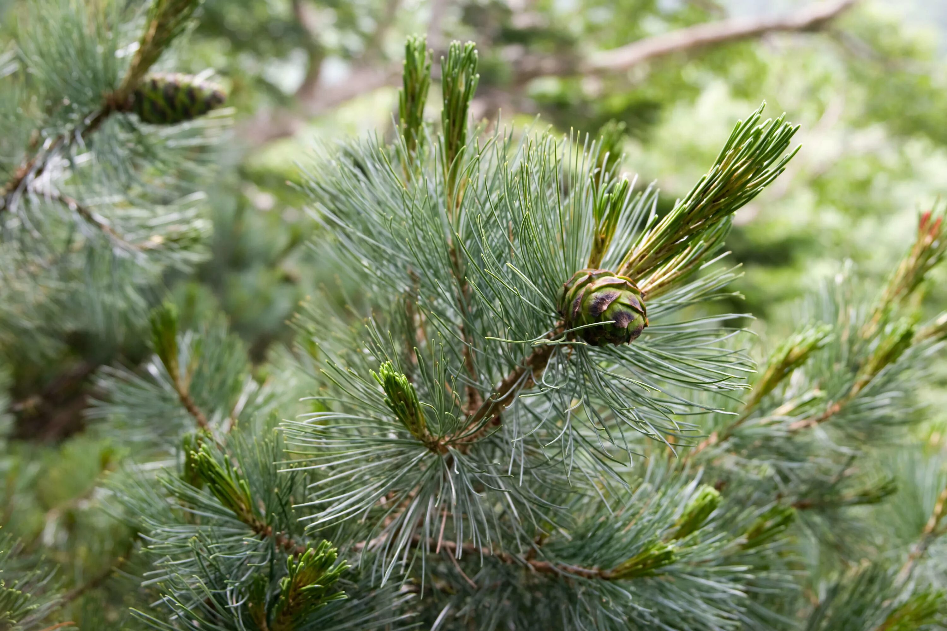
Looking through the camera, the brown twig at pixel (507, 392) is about 28.7 centimetres away.
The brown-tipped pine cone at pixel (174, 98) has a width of 2.5 centimetres.
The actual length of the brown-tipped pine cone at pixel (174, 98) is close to 4.8 centimetres.
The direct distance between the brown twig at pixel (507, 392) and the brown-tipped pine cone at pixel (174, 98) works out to 23.3 centimetres.
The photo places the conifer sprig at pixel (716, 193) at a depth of 25.1 centimetres.
